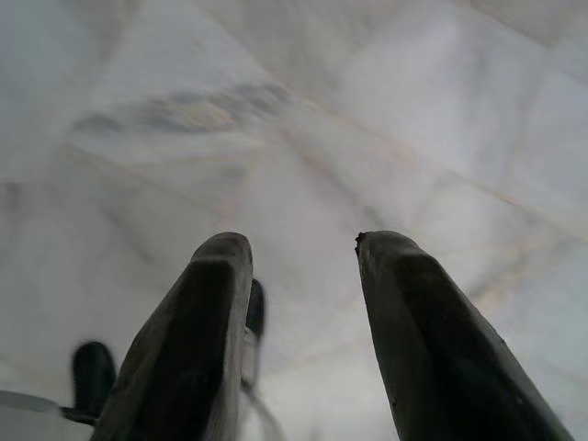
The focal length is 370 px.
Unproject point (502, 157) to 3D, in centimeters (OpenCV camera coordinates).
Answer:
(36.9, -10.4, 64.9)

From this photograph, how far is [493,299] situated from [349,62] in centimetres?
48.4

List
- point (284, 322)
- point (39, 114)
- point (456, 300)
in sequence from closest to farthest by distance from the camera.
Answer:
point (456, 300) → point (284, 322) → point (39, 114)

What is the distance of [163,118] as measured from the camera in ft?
2.169

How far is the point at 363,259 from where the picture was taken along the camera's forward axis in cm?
9.6

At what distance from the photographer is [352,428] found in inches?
24.69

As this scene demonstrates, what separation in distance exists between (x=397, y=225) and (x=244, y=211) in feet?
0.867

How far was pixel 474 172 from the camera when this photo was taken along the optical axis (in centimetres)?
64.4

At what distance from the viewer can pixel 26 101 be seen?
0.826 m

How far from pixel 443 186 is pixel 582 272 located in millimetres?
287

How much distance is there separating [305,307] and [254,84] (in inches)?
15.71

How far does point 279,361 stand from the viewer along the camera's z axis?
63.2 centimetres

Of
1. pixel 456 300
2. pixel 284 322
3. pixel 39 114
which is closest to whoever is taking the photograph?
pixel 456 300

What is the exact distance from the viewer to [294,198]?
64.2 cm

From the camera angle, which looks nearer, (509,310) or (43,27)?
(509,310)

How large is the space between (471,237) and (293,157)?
0.338 meters

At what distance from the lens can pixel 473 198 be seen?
64.2 cm

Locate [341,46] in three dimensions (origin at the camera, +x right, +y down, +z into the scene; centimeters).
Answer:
(8.6, -30.3, 65.6)

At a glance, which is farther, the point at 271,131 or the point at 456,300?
the point at 271,131

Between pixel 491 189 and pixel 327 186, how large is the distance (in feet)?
0.938

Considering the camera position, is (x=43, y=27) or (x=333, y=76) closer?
(x=333, y=76)

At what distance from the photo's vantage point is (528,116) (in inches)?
26.16

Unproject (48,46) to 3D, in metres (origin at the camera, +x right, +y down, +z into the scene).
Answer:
(-0.554, -0.386, 0.838)
